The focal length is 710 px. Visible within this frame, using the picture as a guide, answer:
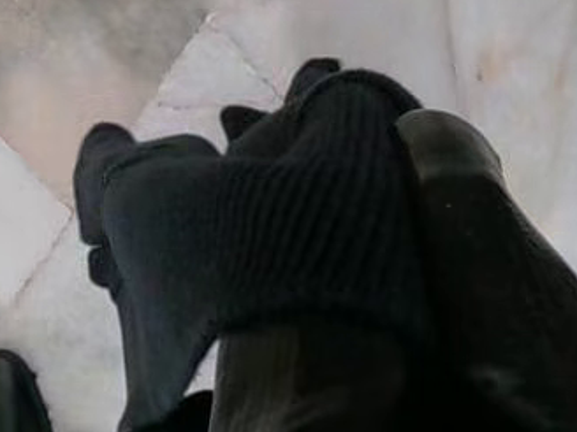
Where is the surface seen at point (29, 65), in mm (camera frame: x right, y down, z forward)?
(-249, -144, 668)

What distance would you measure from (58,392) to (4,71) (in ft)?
1.003

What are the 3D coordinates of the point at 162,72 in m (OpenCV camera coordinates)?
(-0.120, -0.137, 0.668)

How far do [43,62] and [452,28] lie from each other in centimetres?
39.5

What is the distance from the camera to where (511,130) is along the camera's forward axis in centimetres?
67.3

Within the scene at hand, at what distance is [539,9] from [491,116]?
0.380ft

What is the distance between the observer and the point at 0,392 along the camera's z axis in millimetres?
630

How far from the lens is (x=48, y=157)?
0.666m

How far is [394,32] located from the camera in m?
0.669

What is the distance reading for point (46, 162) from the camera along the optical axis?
2.183ft

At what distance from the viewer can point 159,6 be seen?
0.669 m

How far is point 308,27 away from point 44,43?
25.5 cm

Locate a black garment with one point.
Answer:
(236, 241)

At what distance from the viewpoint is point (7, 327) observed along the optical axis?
0.663 m

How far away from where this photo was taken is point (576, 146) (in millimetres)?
676
